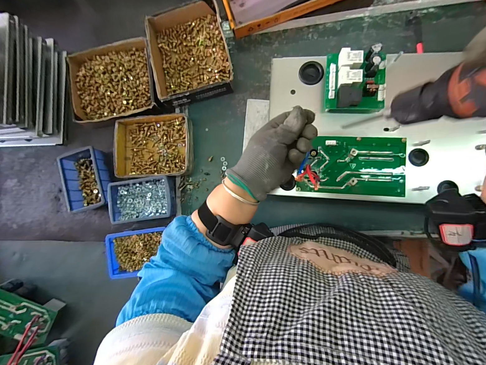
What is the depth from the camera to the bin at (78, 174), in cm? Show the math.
Edge pixels: (79, 148), (92, 209)
Physical size across the line of sight ≈ 15.0 cm
Size in the image = √((92 − 79)² + (209 − 148)²) = 62 px
Focal length ≈ 220 px
Distance from the camera = focal length × physical size / size in the image = 220 × 15.0 / 62 = 53.2 cm
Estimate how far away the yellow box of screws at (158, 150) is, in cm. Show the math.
Edge pixels: (113, 146), (193, 146)
Physical size across the line of sight ≈ 19.0 cm
Size in the image = 193 − 113 = 80 px
Distance from the camera = focal length × physical size / size in the image = 220 × 19.0 / 80 = 52.2 cm
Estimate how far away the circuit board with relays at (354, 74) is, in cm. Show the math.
Edge pixels: (348, 47), (348, 113)
Physical size across the line of sight ≈ 10.3 cm
Size in the image = 113 − 47 = 66 px
Distance from the camera = focal length × physical size / size in the image = 220 × 10.3 / 66 = 34.3 cm
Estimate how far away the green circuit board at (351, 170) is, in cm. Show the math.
Edge pixels: (308, 163), (405, 166)
Physical size across the line of sight ≈ 16.3 cm
Size in the image = √((405 − 308)² + (166 − 163)²) = 97 px
Distance from the camera = focal length × physical size / size in the image = 220 × 16.3 / 97 = 37.0 cm
